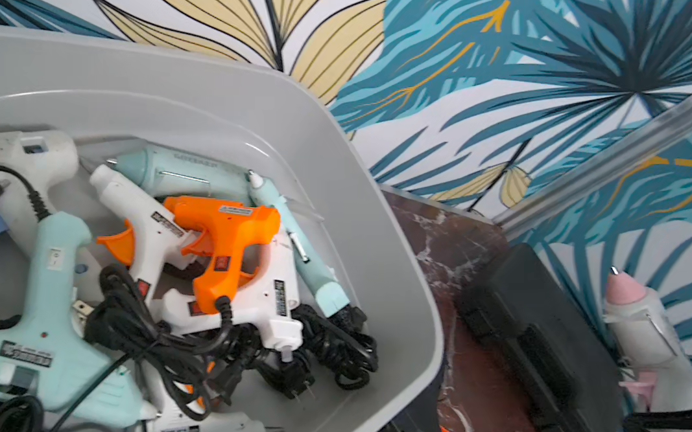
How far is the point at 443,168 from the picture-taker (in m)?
0.737

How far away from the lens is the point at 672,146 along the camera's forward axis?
2.579 feet

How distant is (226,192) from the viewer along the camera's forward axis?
0.392 meters

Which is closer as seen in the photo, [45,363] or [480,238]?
[45,363]

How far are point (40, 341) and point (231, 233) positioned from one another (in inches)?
5.70

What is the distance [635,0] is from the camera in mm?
576

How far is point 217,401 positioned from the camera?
0.318m

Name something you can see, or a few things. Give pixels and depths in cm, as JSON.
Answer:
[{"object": "held glue gun", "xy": [648, 333], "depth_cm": 46.7}]

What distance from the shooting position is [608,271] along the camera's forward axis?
80.9cm

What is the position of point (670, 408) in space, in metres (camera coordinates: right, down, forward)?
(0.274, 0.159, 0.443)

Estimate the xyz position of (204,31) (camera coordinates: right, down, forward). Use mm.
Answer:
(-142, -172, 420)

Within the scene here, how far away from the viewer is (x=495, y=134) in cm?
70.6

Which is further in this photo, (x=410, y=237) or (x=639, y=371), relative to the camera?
(x=410, y=237)

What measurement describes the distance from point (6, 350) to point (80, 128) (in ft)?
0.650

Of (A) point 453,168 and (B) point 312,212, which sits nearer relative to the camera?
(B) point 312,212

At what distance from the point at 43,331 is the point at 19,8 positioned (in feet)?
0.939

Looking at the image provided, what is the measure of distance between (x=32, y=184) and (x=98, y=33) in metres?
0.178

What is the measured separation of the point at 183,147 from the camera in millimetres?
430
